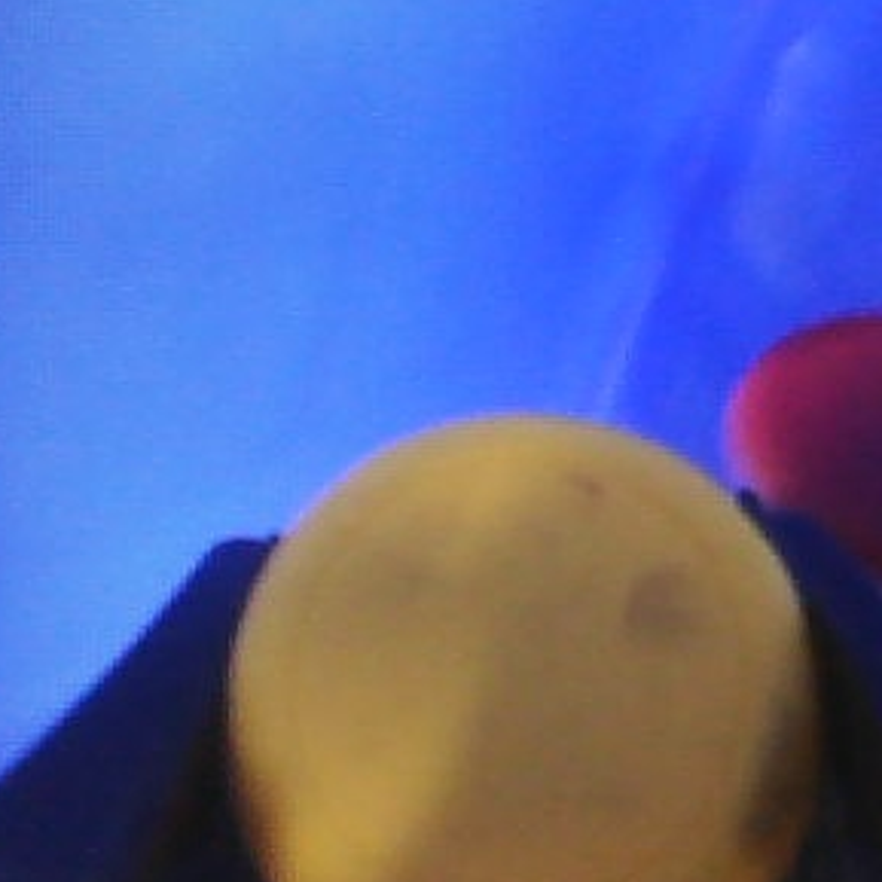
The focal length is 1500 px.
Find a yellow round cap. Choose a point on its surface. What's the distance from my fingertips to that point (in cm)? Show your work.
Where the fingertips would meet: at (523, 639), depth ≈ 11.7 cm
Yellow round cap: at (526, 718), depth ≈ 8.9 cm
Forward = object depth − fingertip depth = 8.9 − 11.7 = -2.8 cm
Right of the fingertips ≈ -0.1 cm
Down from the fingertips ≈ -0.3 cm
Distance = √(forward² + right² + down²) = √((-2.8)² + (-0.1)² + (-0.3)²) = 2.8 cm
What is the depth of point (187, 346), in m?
0.165
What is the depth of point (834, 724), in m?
0.088
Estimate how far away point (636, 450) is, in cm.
10.0
